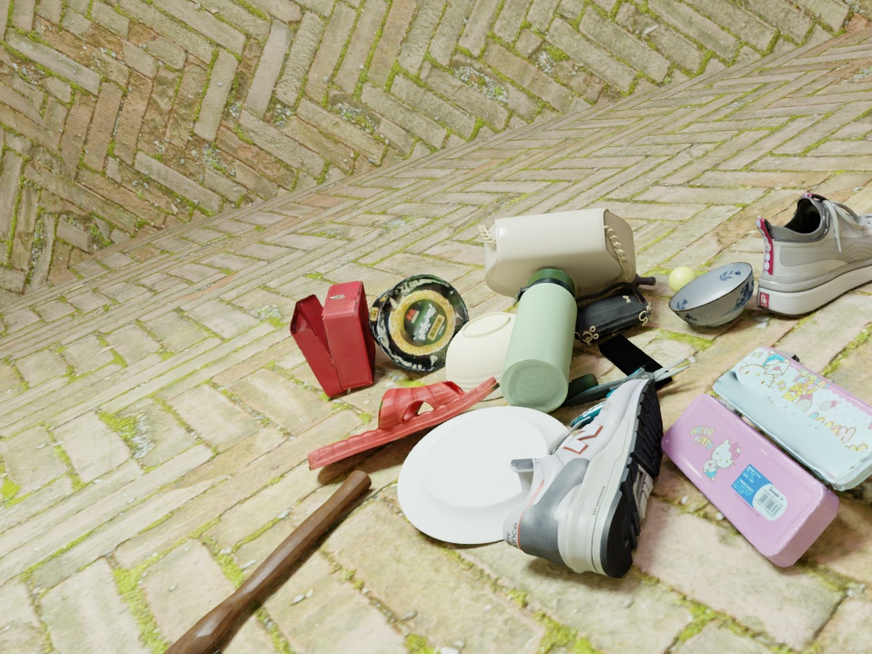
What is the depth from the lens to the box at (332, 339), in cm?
124.8
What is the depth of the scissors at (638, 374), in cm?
93.5
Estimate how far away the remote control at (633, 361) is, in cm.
101.6
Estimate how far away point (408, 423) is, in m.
0.96
